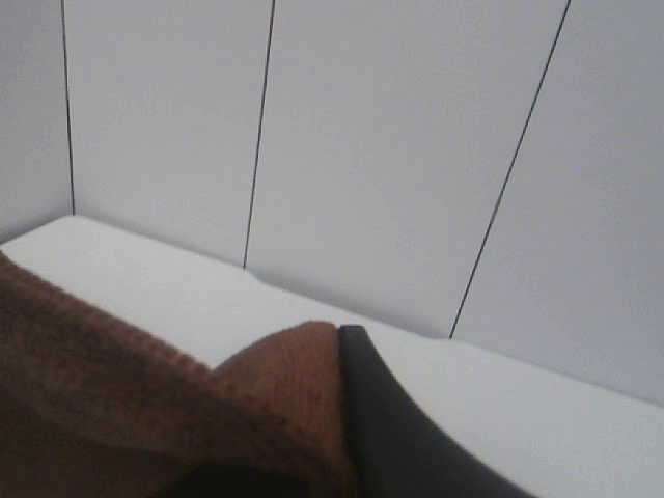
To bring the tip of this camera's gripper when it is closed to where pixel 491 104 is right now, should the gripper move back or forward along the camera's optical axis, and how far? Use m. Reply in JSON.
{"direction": "forward", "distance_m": 0.543}

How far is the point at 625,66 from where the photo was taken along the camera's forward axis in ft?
1.965

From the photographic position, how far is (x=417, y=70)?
678mm

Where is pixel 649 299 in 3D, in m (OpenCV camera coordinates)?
(0.425, 0.091, 0.701)

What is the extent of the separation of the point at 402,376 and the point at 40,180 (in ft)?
2.333

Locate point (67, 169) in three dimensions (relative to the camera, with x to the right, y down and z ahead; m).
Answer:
(-0.495, -0.115, 0.981)

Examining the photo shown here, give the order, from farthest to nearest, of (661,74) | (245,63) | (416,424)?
(245,63) → (661,74) → (416,424)

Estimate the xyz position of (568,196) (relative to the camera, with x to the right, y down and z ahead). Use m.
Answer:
(0.306, -0.045, 0.678)

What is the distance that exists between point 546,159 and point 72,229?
31.68 inches

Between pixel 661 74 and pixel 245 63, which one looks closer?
pixel 661 74

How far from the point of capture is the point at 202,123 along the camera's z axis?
0.836m

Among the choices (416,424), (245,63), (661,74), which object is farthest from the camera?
(245,63)

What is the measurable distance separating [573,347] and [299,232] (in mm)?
450

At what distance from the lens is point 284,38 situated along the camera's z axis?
28.56 inches

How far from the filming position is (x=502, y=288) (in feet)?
2.519

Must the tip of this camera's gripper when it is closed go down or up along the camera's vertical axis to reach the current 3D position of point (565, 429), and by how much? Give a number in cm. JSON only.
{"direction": "down", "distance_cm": 23.2}

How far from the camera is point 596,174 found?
65.6 centimetres

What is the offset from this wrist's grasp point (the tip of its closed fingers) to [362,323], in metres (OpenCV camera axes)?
(0.049, 0.119, 0.724)

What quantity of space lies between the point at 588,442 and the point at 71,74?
3.172 feet

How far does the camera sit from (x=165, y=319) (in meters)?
0.772

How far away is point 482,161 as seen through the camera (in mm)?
696

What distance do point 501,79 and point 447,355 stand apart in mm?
407

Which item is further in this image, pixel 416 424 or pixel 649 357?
pixel 649 357

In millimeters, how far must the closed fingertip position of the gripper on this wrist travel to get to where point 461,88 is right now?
611

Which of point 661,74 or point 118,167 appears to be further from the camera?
point 118,167

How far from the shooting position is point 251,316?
0.806m

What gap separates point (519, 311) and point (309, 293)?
0.341 m
